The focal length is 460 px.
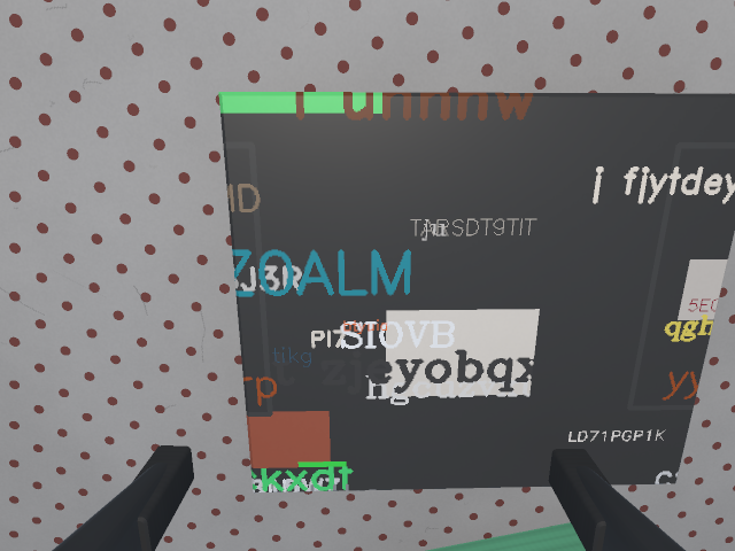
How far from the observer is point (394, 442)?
114mm

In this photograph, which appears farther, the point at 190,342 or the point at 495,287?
the point at 190,342

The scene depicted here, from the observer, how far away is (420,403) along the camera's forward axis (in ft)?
0.365

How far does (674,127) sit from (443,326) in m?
0.063

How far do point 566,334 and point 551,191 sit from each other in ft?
0.112

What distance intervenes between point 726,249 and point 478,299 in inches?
2.22

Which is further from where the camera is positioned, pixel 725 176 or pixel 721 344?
pixel 721 344

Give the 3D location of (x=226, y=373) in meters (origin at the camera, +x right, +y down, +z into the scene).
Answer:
(-0.042, 0.029, 0.135)

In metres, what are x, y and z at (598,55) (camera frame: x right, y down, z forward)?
(0.057, -0.055, 0.113)

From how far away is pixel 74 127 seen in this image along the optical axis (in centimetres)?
11.4

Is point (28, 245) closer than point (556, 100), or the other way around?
point (556, 100)

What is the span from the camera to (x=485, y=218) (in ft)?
0.324

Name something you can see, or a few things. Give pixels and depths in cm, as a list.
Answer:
- box [473,281]: 10.3 cm

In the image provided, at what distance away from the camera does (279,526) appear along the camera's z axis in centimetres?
15.2

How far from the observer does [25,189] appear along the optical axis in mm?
118

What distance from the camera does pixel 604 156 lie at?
96 mm

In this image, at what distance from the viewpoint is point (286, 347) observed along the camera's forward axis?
0.348 ft

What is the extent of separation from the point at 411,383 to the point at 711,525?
0.433 feet
